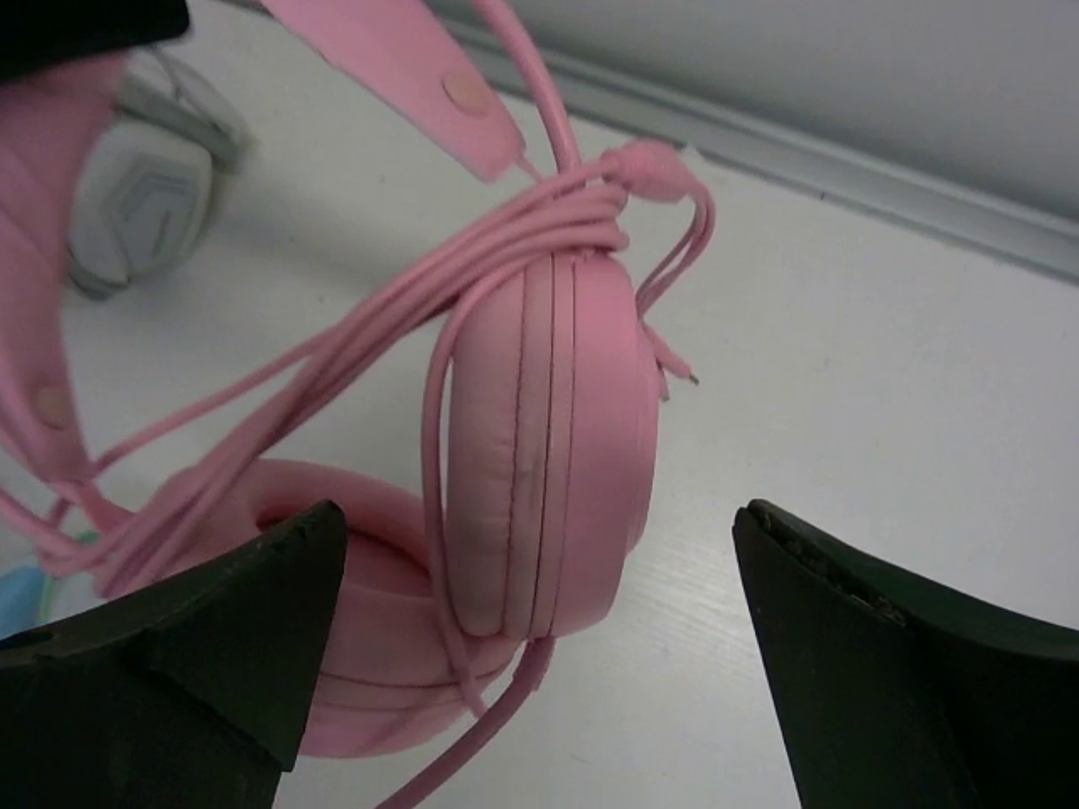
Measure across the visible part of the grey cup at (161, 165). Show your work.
True span ≈ 16.4 cm
Endpoints: (105, 297), (200, 75)
Apparent span = √((200 - 105)² + (297 - 75)²) = 241 px
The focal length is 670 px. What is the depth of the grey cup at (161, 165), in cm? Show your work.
Distance from the camera = focal length · true span / apparent span = 670 · 16.4 / 241 = 45.6 cm
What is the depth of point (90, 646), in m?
0.07
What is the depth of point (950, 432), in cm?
45.2
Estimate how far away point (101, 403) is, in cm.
48.0
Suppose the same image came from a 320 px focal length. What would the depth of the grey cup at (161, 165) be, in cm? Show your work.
Distance from the camera = focal length · true span / apparent span = 320 · 16.4 / 241 = 21.8 cm
